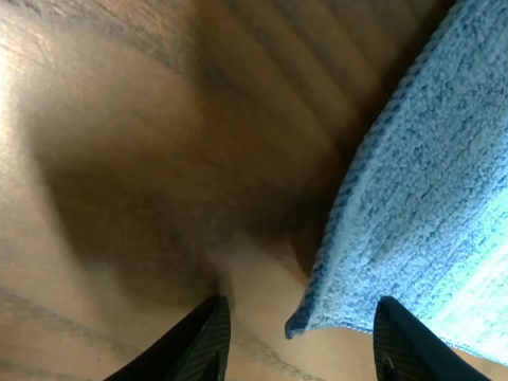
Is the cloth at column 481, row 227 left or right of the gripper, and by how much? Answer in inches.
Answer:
right by 2.6 in
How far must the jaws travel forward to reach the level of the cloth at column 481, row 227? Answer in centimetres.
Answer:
3.2 cm
